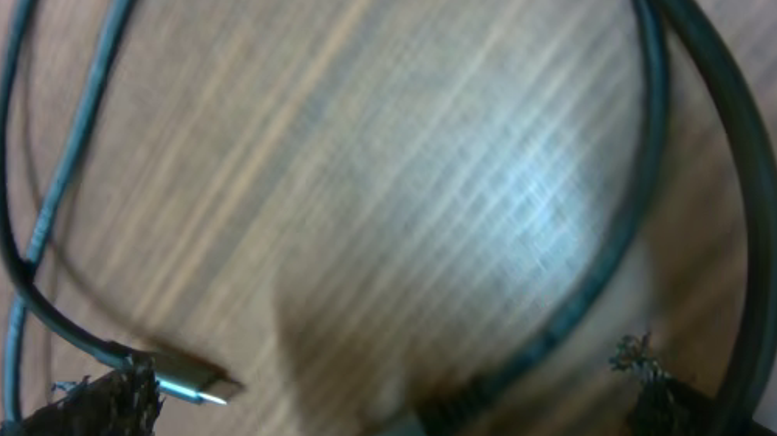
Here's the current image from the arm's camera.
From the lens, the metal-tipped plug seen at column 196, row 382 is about 6 inches away.
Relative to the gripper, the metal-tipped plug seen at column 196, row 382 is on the left.
